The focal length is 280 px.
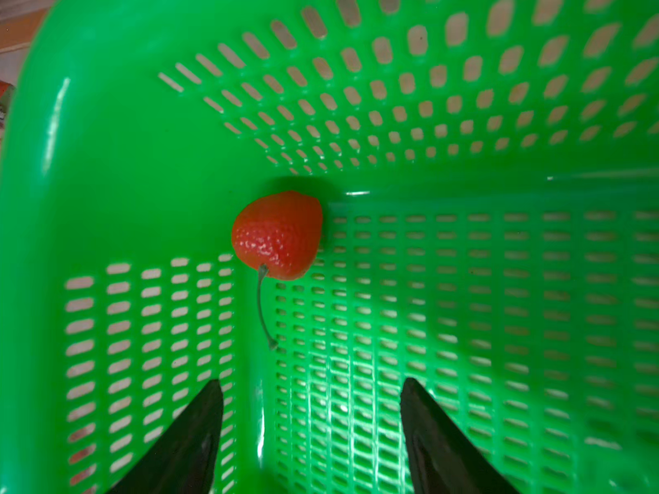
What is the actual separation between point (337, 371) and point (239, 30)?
0.439 ft

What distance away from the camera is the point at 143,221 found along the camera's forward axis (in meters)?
0.104

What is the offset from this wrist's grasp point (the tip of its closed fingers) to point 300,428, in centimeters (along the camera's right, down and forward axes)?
(-0.9, 4.3, 5.5)

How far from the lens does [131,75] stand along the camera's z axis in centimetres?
6.9

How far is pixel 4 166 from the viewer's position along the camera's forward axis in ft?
0.245

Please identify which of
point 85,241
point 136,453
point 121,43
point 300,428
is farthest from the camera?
point 300,428

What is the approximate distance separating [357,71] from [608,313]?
11.2 centimetres

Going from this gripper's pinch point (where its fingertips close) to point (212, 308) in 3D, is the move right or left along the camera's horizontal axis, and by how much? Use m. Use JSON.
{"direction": "left", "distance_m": 0.054}

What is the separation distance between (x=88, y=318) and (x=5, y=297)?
0.023 meters

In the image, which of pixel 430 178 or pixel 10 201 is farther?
pixel 430 178

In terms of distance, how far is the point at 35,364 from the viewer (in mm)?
83

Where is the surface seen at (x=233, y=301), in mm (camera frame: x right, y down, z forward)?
(-53, 28, 150)

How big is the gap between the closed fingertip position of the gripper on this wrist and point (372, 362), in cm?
4.7

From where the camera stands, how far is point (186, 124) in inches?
3.44

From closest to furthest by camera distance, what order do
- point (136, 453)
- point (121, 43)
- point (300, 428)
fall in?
point (121, 43)
point (136, 453)
point (300, 428)

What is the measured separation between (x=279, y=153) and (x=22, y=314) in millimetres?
98

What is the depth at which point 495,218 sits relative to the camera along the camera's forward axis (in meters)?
0.113

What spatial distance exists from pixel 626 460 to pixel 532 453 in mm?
25

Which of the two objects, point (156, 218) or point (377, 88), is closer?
point (377, 88)

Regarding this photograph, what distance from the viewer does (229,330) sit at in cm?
14.8

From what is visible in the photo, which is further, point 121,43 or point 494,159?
point 494,159

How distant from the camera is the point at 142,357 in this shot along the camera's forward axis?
0.369ft

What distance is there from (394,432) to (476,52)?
0.454 feet

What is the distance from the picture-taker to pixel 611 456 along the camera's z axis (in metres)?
0.104

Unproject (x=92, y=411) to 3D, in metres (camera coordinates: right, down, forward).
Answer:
(-0.090, 0.058, 0.098)

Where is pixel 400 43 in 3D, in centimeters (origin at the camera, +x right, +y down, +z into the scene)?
(1.6, -4.3, 6.3)

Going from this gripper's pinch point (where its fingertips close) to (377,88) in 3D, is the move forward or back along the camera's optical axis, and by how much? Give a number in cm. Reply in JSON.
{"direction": "back", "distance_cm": 2.1}
